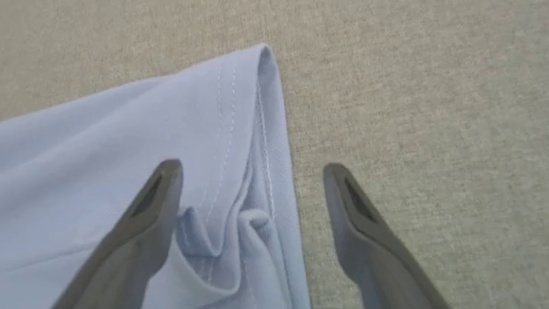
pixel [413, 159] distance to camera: 13.7 cm
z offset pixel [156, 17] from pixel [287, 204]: 6.3 cm
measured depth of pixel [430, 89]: 14.6 cm
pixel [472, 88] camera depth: 14.3 cm
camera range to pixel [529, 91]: 13.8 cm
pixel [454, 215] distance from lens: 12.8 cm
